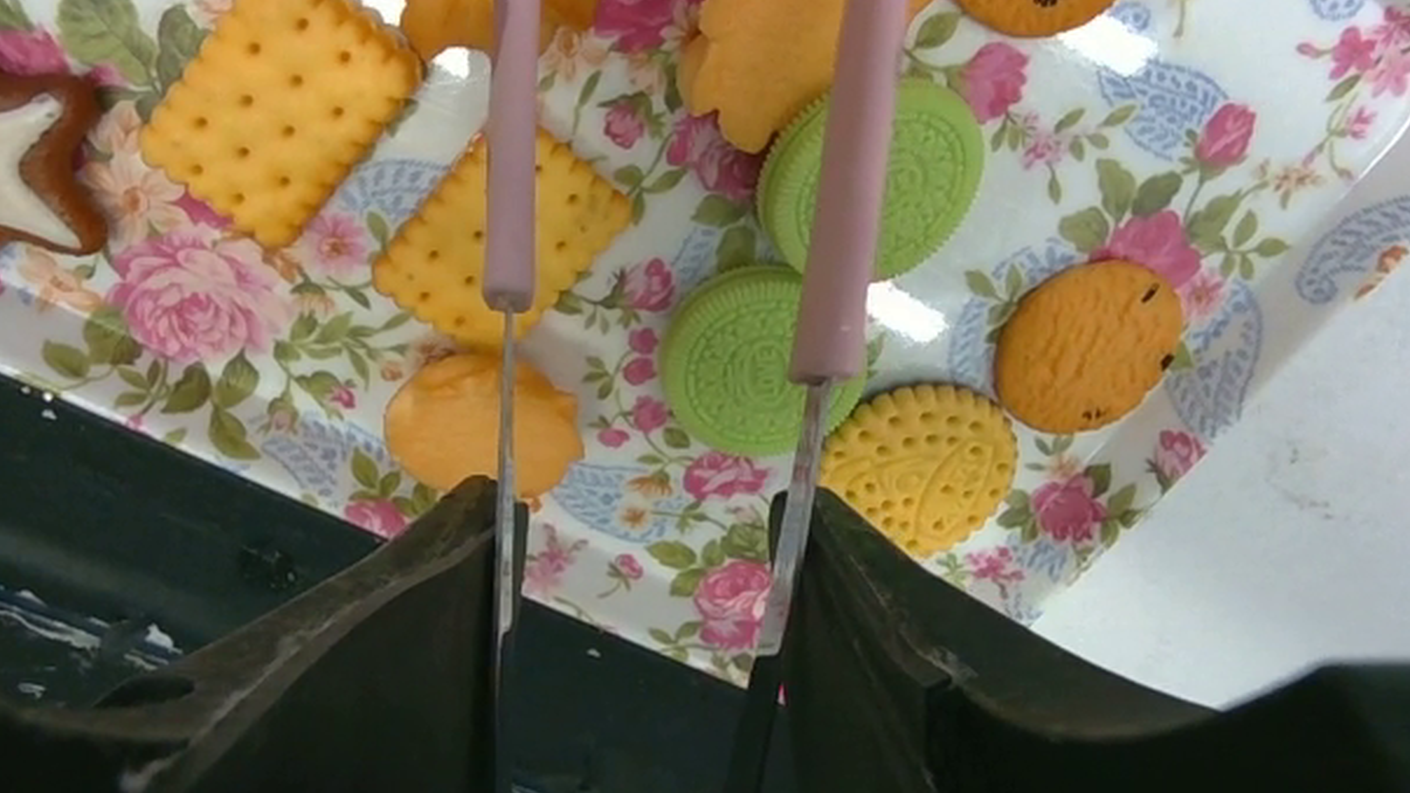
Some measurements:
Moving the round cookie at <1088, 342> which way, left or right, would make it less off-centre in the picture? left
For a grab at the centre of this view, which way should the robot correct to get the round cookie, left or right? right
Is a leftward sweep from the image centre the one that risks meeting the floral tray at <1245, 134>? no
When the floral tray at <1245, 134> is dragged toward the photo's centre, which side of it leads, left or right? left
